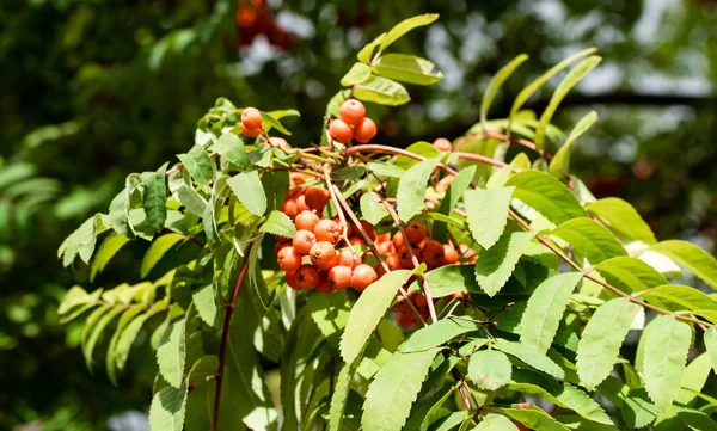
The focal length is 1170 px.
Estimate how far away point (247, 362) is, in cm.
56.2
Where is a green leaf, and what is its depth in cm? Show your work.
Location: (558, 394)
Endpoints: (513, 375), (612, 423)
Size in the image = sqrt((612 - 513)^2 + (423 - 375)^2) = 110 px
Real size: about 4.3 cm
Distance from the camera = focal length * real size / size in the image = 1170 * 4.3 / 110 = 45.7 cm
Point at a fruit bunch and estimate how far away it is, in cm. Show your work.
Location: (320, 245)
Endpoints: (290, 176), (345, 288)
Size in the image = sqrt((345 - 290)^2 + (288 - 176)^2) = 125 px
Real size: about 5.3 cm
Distance from the camera = focal length * real size / size in the image = 1170 * 5.3 / 125 = 49.6 cm
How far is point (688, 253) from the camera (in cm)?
55.5
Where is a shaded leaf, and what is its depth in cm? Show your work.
Location: (488, 214)
Endpoints: (483, 247), (491, 189)
Size in the image = sqrt((491 - 483)^2 + (247 - 189)^2) = 59 px
Real size: about 2.5 cm
Distance from the camera = focal length * real size / size in the image = 1170 * 2.5 / 59 = 49.6 cm
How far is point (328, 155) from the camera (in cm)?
55.0
